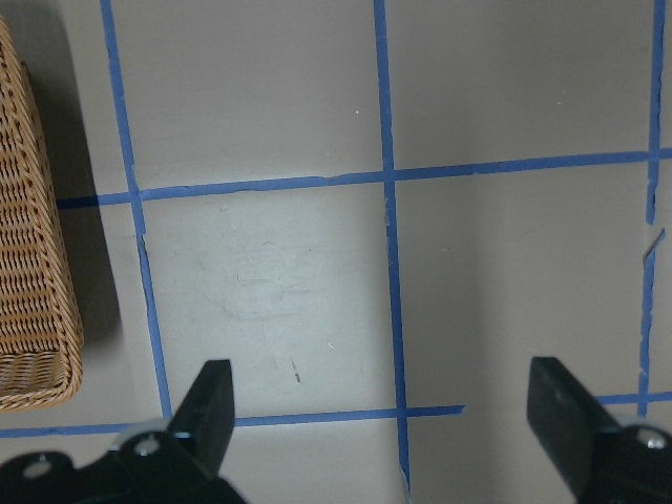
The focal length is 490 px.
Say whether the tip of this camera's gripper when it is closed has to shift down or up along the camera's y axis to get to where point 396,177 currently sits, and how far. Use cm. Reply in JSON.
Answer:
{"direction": "up", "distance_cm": 10.6}

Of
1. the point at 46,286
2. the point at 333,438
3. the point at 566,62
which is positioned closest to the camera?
the point at 566,62

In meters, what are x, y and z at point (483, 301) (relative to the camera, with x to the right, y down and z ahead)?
(0.135, 0.050, 0.477)

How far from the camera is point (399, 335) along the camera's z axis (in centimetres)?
48.6

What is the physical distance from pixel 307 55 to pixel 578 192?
0.911 feet

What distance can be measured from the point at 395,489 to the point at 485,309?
0.712 feet

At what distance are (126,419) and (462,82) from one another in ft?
1.550

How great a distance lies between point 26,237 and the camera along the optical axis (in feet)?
1.493

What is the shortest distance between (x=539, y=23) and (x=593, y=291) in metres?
0.251

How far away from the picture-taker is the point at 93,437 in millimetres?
517

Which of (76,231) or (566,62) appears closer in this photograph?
(566,62)

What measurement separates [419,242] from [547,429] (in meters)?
0.343

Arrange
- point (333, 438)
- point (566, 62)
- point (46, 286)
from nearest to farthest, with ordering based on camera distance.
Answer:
point (566, 62) → point (46, 286) → point (333, 438)

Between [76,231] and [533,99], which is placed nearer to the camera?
[533,99]

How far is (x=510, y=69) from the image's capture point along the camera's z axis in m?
0.436

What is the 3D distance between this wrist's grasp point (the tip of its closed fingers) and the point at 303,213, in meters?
0.320

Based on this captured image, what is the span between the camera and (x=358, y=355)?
492 mm

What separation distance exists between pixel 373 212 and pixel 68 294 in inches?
11.23

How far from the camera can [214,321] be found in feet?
1.606

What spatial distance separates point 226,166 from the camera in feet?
1.509

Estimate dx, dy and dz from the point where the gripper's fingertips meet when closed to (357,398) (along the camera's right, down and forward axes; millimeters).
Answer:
(2, 112, 341)

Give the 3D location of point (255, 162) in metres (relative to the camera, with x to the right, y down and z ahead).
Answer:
(-0.083, -0.082, 0.458)

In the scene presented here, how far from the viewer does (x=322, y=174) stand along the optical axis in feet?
1.505

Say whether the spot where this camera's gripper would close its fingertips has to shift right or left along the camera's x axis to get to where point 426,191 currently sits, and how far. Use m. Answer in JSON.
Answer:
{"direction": "right", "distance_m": 0.065}

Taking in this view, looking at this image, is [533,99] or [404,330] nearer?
[533,99]

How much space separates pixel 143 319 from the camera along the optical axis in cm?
49.1

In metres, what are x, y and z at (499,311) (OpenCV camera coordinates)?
(0.150, 0.060, 0.478)
